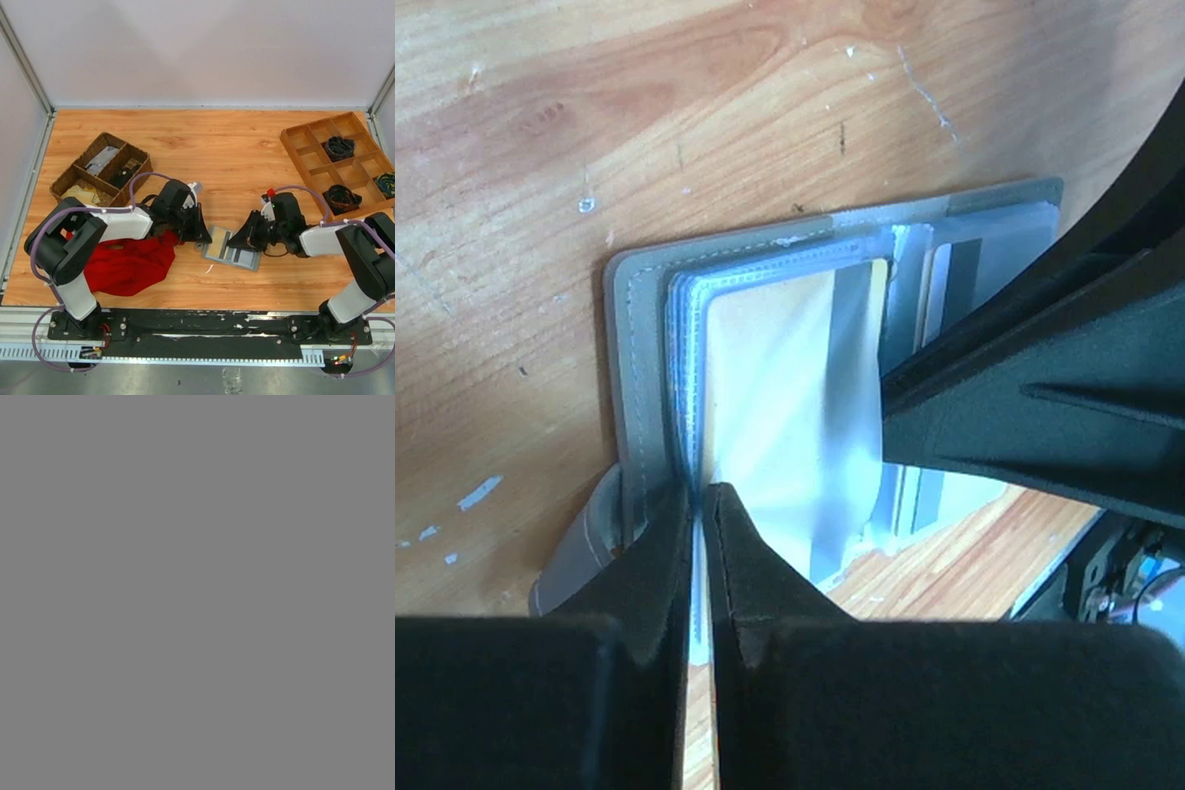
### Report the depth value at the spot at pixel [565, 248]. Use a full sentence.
The spot at pixel [565, 248] lies at roughly 0.118 m from the camera.

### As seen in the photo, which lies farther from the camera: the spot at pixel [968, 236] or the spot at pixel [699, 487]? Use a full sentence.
Of the spot at pixel [968, 236] and the spot at pixel [699, 487], the camera is farther from the spot at pixel [968, 236].

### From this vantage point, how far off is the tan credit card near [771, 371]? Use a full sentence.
The tan credit card near [771, 371] has a depth from the camera of 0.150 m.

